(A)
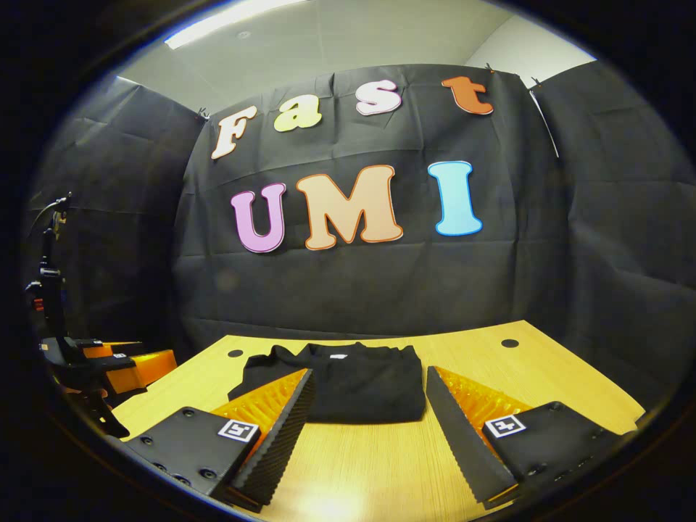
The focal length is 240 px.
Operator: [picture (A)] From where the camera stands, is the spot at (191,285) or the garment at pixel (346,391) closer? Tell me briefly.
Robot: the garment at pixel (346,391)
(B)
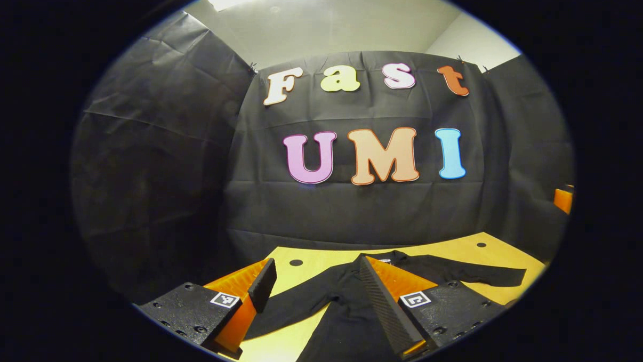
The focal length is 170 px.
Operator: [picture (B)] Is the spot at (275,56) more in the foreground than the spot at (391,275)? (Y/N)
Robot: N
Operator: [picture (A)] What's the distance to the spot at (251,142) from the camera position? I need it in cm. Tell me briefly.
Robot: About 90.2 cm.
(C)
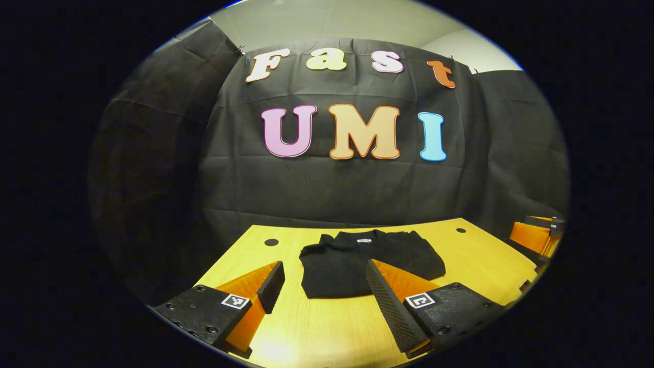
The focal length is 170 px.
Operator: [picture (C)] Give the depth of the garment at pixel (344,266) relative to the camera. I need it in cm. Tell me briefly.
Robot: I'd say 36.5 cm.
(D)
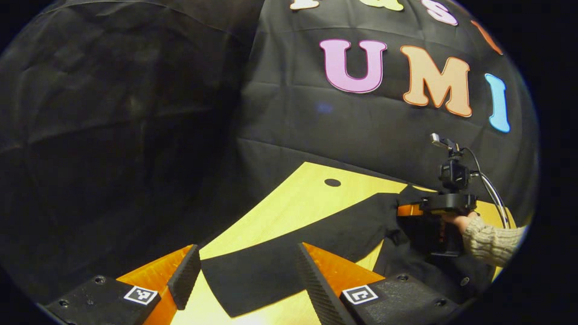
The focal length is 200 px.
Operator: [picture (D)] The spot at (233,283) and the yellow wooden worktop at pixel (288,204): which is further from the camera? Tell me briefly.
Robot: The yellow wooden worktop at pixel (288,204) is the farther one.
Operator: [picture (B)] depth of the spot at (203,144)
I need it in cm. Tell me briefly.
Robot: The spot at (203,144) sits about 66.4 cm away.
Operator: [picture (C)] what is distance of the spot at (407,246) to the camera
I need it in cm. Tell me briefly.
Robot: 41.9 cm or so.
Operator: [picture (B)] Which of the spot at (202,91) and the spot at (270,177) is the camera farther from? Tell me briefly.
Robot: The spot at (270,177), by depth.
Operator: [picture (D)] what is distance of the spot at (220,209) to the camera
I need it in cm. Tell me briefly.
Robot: 89.5 cm.
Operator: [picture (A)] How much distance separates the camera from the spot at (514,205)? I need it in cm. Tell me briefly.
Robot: Roughly 67.1 cm from the viewpoint.
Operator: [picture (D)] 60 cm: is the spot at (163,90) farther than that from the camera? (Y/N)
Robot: N
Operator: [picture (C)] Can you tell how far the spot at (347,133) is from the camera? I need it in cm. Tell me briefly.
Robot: Around 73.0 cm.
